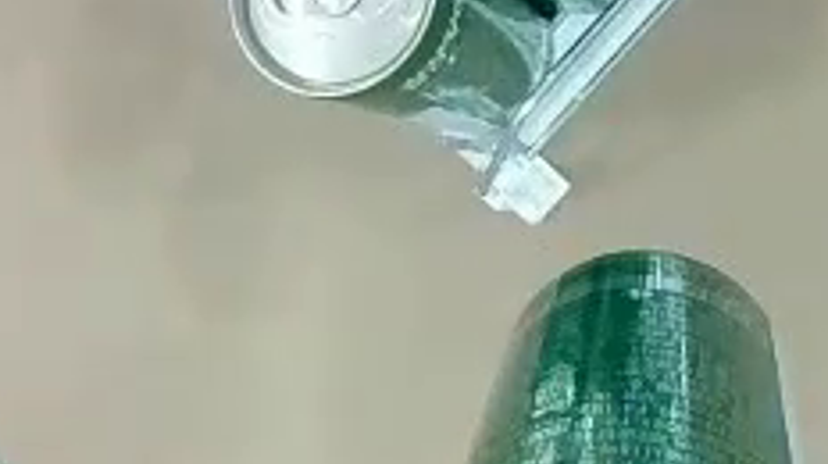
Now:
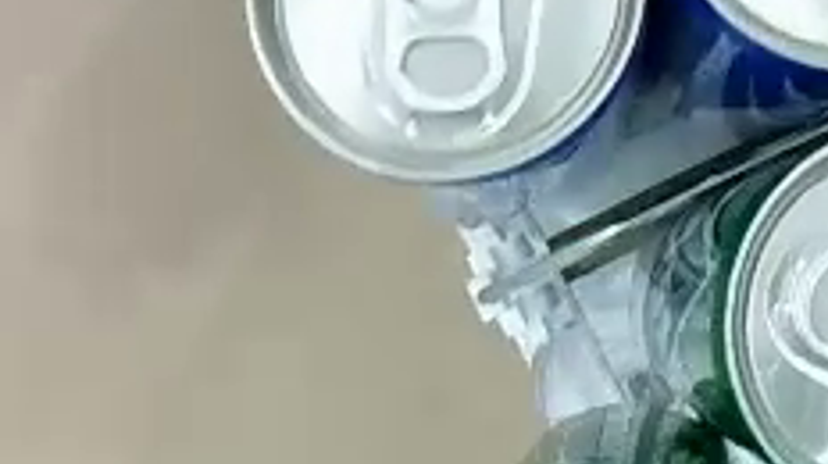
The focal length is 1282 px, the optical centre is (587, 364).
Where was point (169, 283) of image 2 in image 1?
[162, 135]
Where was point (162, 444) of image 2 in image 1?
[188, 242]
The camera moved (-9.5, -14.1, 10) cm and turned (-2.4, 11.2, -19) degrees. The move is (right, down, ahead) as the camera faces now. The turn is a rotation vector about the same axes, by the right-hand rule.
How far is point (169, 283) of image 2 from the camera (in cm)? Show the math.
In image 1: (162, 135)
Lens distortion: too large to triangulate
Estimated depth: about 30.7 cm
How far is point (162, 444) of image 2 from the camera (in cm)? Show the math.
In image 1: (188, 242)
Lens distortion: too large to triangulate
Estimated depth: about 31.2 cm
